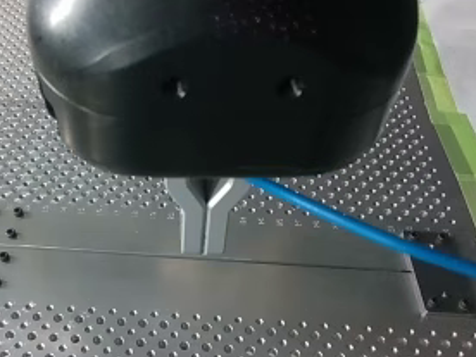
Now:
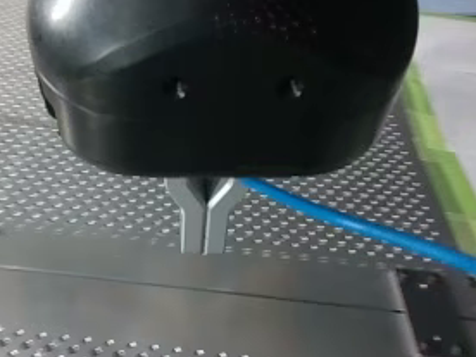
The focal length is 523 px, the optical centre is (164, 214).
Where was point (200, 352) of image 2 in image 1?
[219, 318]
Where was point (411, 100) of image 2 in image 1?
[422, 63]
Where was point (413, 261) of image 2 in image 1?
[421, 223]
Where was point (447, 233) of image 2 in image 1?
[456, 193]
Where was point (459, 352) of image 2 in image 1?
[464, 307]
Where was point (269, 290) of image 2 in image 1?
[282, 258]
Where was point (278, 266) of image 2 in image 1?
[289, 234]
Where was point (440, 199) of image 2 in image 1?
[449, 161]
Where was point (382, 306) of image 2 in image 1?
[389, 267]
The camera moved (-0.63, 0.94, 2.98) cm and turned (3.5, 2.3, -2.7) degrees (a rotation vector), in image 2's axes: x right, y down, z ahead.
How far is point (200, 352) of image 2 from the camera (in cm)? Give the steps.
In image 1: (219, 318)
Lens distortion: small
With the camera's turn undone = (219, 318) rotated by (-3.5, -2.3, 2.7) degrees = (193, 353)
Parallax in x = 193 - 200 = -7 px, too small to triangulate
Estimated depth: about 46.6 cm
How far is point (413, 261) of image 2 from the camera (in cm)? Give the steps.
In image 1: (421, 223)
Lens distortion: small
With the camera's turn undone = (421, 223) rotated by (-3.5, -2.3, 2.7) degrees = (395, 266)
Parallax in x = 395 - 413 = -18 px
Pixels from centre = 395 - 164 = 231 px
Depth = (focal length * move right - pixels from centre * move ahead) / parallax = (523 * (-0.63) - 231 * 2.98) / (-18) = (-329.49 - 688.38) / (-18) = -1017.87 / (-18) = 56.5 cm
